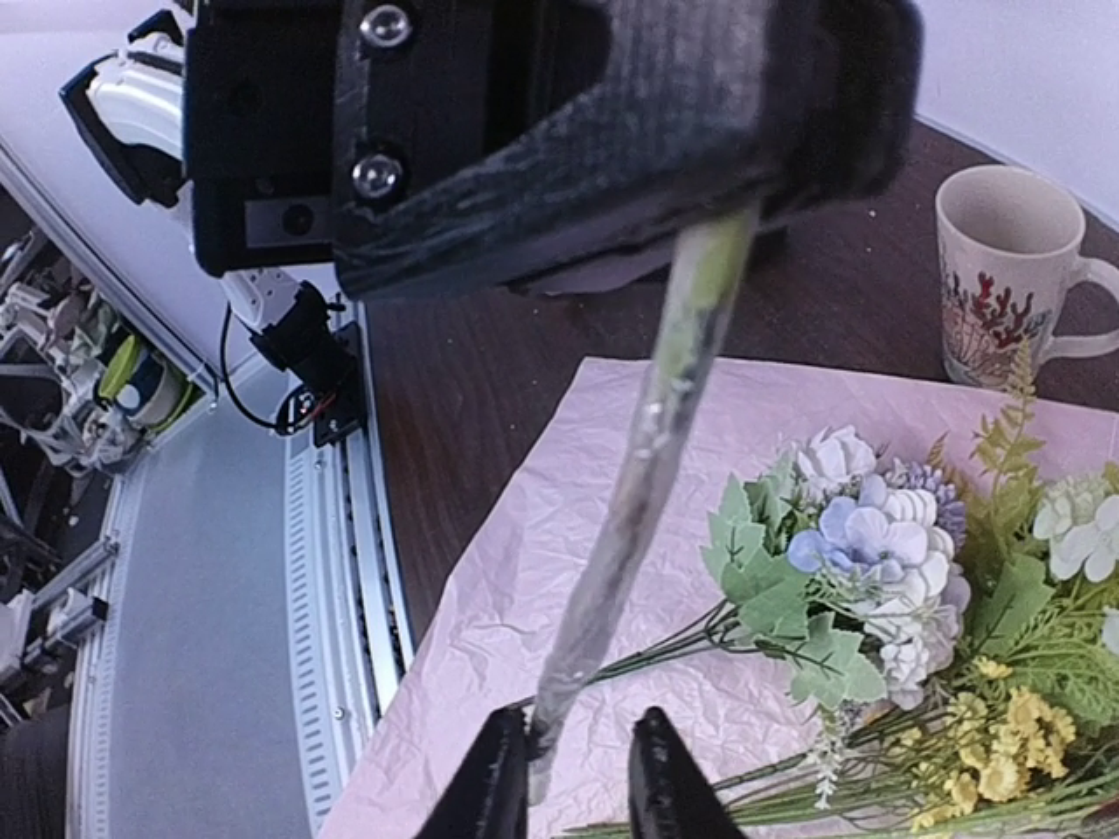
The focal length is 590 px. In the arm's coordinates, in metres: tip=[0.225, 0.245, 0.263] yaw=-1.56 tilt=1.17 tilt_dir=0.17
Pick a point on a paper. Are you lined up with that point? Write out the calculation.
Paper: at (486, 642)
Spot straight below the gripper: (747, 798)
Error right in the picture ≈ -0.160 m
Error up in the picture ≈ 0.119 m
Picture right, in the arm's axes = (cos(yaw), sin(yaw)) = (cos(-1.56), sin(-1.56)) = (0.011, -1.000)
Picture up, in the arm's axes = (-sin(yaw), cos(yaw)) = (1.000, 0.011)
Move = error right × picture right + error up × picture up = -0.160 × (0.011, -1.000) + 0.119 × (1.000, 0.011) = (0.117, 0.161) m
Goal = tip + move = (0.225, 0.245) + (0.117, 0.161) = (0.342, 0.406) m
Distance to move = √(0.117² + 0.161²) = 0.199 m
Lined up (within 0.02 m)? 0.199 ≥ 0.02, so no
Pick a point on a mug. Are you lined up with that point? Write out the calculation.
Mug: at (1007, 226)
Spot straight below the gripper: (747, 798)
Error right in the picture ≈ 0.248 m
Error up in the picture ≈ 0.262 m
Picture right, in the arm's axes = (cos(yaw), sin(yaw)) = (cos(-1.56), sin(-1.56)) = (0.011, -1.000)
Picture up, in the arm's axes = (-sin(yaw), cos(yaw)) = (1.000, 0.011)
Move = error right × picture right + error up × picture up = 0.248 × (0.011, -1.000) + 0.262 × (1.000, 0.011) = (0.265, -0.245) m
Goal = tip + move = (0.225, 0.245) + (0.265, -0.245) = (0.490, 0.000) m
Distance to move = √(0.265² + (-0.245)²) = 0.361 m
Lined up (within 0.02 m)? 0.361 ≥ 0.02, so no
